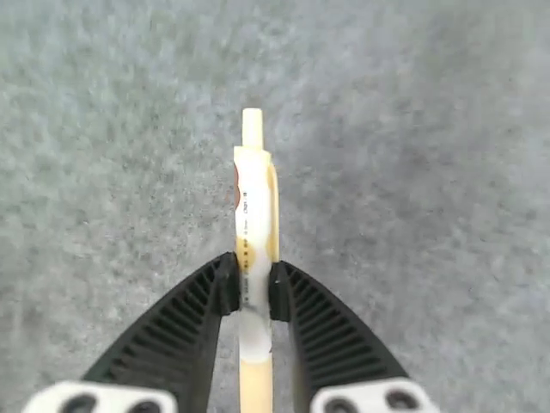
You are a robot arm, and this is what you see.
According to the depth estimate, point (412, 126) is 201 mm from the camera.
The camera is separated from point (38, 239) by 171 mm.
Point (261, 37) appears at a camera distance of 184 mm.
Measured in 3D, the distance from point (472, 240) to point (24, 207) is 221 mm.
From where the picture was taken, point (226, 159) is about 185 mm away.
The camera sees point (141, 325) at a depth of 93 mm.
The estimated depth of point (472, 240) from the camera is 212 mm.
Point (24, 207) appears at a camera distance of 170 mm.
